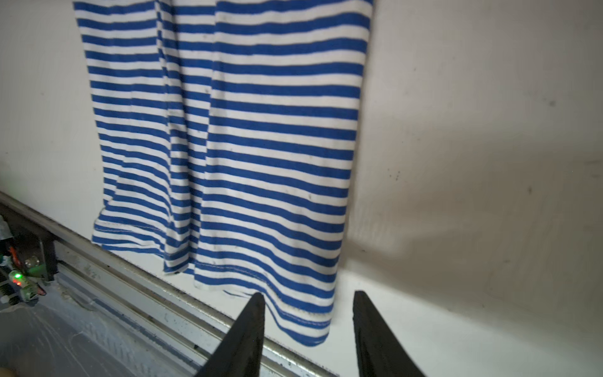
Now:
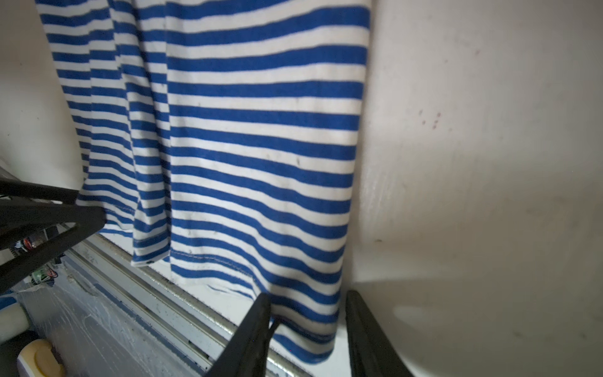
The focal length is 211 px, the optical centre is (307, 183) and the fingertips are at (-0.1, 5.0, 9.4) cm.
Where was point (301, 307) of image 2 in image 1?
[305, 303]
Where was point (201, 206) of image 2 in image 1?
[225, 226]
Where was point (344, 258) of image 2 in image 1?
[338, 263]
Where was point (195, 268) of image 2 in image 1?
[217, 276]
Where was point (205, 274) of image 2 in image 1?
[225, 281]
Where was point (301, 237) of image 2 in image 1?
[309, 249]
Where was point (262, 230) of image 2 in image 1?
[277, 244]
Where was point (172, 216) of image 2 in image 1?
[200, 234]
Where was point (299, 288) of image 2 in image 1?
[305, 288]
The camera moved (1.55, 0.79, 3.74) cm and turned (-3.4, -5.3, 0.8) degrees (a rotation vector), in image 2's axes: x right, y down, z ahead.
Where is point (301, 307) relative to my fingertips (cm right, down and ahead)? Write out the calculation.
Same point in image 1: (305, 303)
Lens distortion: small
Without the rotation = (305, 303) rotated by (3.4, 5.3, -0.8) degrees = (326, 287)
Shift in x = 326 - 301 = 25 px
Pixels from centre = 326 - 307 = 19 px
Depth = (focal length * move right - pixels from centre * move ahead) / shift = (211 * 1.55 - 19 * 3.74) / 25 = (327.05 - 71.06) / 25 = 255.99 / 25 = 10.2 cm
Right of the camera: about -0.3 cm
Down from the camera: about 5.6 cm
Offset = (right, down, depth) - fingertips = (-0.3, 5.6, 10.2) - (-0.1, 5.0, 9.4) = (-0.2, 0.6, 0.8) cm
Between the fingers? yes
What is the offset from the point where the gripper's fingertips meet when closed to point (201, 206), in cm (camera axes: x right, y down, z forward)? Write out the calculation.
Same point in image 1: (225, 226)
Lens distortion: small
Without the rotation = (225, 226) rotated by (3.4, 5.3, -0.8) degrees = (248, 213)
Shift in x = 248 - 201 = 47 px
Pixels from centre = 248 - 307 = -59 px
Depth = (focal length * move right - pixels from centre * move ahead) / shift = (211 * 1.55 - (-59) * 3.74) / 47 = (327.05 - (-220.66)) / 47 = 547.71 / 47 = 11.7 cm
Right of the camera = (x - centre x) * depth / focal length = (201 - 307) * 11.7 / 211 = -5.9 cm
Down from the camera = (y - centre y) * depth / focal length = (206 - 183) * 11.7 / 211 = 1.3 cm
Offset = (right, down, depth) - fingertips = (-5.9, 1.3, 11.7) - (-0.1, 5.0, 9.4) = (-5.8, -3.7, 2.3) cm
Between the fingers? no
